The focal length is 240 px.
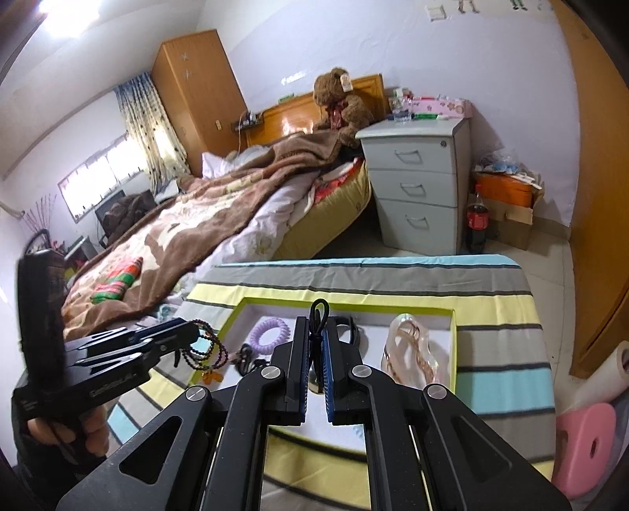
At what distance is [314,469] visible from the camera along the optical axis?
162 mm

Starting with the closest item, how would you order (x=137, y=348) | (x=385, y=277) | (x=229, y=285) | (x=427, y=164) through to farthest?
1. (x=137, y=348)
2. (x=385, y=277)
3. (x=229, y=285)
4. (x=427, y=164)

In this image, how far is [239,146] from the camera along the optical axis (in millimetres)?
2023

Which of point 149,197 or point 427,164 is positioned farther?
point 149,197

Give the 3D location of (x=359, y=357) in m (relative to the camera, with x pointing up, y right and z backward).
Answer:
(-0.037, 0.018, -0.089)

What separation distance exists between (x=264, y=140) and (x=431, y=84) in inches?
58.30

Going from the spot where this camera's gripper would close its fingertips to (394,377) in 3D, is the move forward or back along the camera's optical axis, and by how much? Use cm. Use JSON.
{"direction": "forward", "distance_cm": 5.9}

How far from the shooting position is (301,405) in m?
0.070

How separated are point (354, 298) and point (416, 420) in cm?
26.1

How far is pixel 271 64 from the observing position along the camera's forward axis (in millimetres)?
1403

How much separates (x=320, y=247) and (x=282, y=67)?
1.511 m

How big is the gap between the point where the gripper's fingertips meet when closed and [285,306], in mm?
190

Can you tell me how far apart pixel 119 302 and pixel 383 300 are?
748mm

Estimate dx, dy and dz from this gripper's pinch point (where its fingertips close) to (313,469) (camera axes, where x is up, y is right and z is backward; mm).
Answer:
(-152, 0, -33)

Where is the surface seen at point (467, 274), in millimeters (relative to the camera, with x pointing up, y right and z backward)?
(-15, 208, -279)

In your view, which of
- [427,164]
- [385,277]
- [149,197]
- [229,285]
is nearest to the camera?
[385,277]

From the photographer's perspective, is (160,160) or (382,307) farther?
(160,160)

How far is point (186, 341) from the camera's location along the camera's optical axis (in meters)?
0.173

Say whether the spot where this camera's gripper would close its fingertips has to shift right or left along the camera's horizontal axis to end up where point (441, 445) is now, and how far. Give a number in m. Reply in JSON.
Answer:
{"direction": "right", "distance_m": 0.033}

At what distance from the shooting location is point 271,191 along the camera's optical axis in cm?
83.7

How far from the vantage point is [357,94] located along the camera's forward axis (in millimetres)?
1073

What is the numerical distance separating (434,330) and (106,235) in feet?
9.133

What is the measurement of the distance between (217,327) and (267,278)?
0.393 feet

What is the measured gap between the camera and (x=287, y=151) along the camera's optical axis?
108.7 cm

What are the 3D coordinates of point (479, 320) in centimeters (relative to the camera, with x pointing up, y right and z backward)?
(-6.5, 19.1, -22.4)

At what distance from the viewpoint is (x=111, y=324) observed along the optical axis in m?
0.498

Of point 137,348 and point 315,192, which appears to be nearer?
point 137,348
